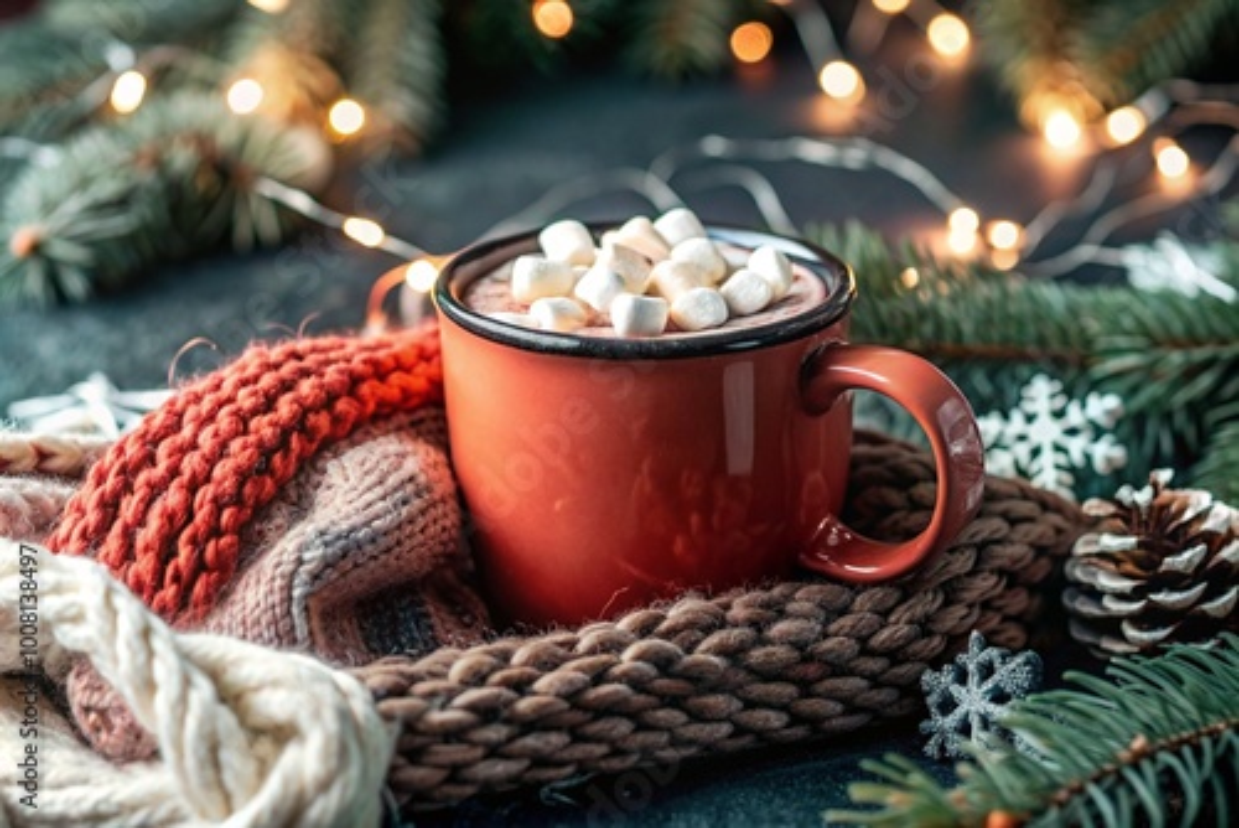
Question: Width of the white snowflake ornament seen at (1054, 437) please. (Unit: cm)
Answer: 3.4

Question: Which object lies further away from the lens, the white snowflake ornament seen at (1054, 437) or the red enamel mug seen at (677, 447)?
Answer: white snowflake ornament

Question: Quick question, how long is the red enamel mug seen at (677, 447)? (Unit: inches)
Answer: 4.5

